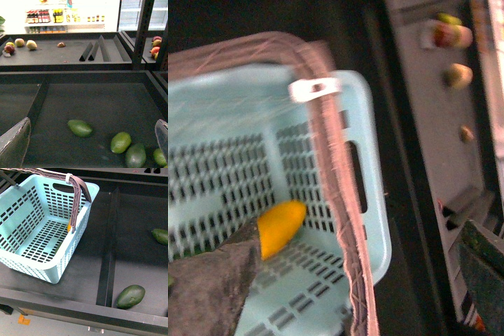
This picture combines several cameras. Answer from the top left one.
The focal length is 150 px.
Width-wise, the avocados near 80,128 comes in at 6 centimeters.
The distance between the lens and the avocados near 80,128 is 56 centimeters.
